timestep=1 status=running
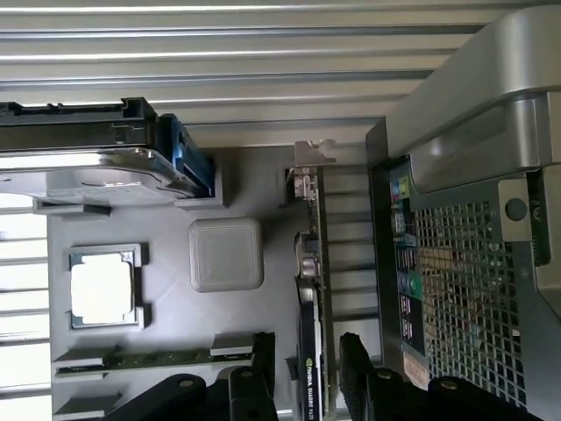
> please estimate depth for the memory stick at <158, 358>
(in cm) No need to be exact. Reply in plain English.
Roughly 26 centimeters.
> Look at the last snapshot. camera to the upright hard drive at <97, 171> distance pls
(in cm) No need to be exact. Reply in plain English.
14 centimeters, roughly.
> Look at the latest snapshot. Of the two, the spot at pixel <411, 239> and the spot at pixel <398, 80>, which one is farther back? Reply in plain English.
Looks like the spot at pixel <398, 80>.
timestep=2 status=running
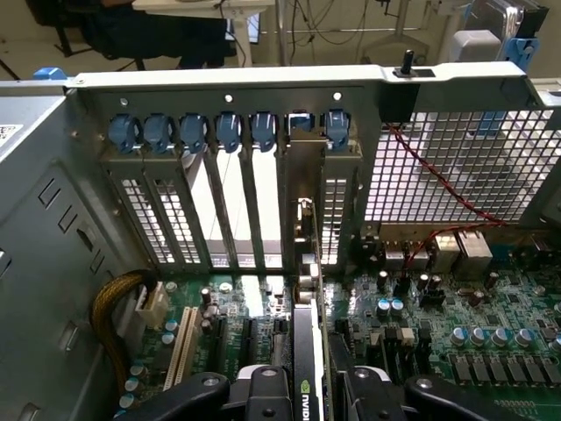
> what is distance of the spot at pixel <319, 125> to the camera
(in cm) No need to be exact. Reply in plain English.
It's about 19 centimeters away.
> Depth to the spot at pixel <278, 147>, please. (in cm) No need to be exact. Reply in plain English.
Approximately 19 centimeters.
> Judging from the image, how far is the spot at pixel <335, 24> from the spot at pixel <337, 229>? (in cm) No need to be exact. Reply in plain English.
Estimated: 281 centimeters.
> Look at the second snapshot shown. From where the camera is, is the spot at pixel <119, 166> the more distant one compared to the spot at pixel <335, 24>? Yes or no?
No.
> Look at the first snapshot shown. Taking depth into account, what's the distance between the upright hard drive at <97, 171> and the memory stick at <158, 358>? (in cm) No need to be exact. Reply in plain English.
Around 17 centimeters, point to point.
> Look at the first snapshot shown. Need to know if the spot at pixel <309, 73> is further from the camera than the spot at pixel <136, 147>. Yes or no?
Yes.
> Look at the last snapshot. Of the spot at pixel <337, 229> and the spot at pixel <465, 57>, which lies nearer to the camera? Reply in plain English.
The spot at pixel <337, 229> is nearer the lens.
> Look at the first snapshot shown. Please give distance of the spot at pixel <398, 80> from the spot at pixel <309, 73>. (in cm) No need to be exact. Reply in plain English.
8 centimeters
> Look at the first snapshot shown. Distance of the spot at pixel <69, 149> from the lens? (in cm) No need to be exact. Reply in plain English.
I'd estimate 13 centimeters.
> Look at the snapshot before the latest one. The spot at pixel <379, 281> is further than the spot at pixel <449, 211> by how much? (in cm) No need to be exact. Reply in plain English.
That's about 8 centimeters.
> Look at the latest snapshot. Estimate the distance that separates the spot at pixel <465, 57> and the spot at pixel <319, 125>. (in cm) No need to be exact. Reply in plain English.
Approximately 16 centimeters.
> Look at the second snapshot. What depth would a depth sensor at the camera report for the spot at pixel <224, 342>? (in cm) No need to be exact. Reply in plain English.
The spot at pixel <224, 342> sits about 23 centimeters away.
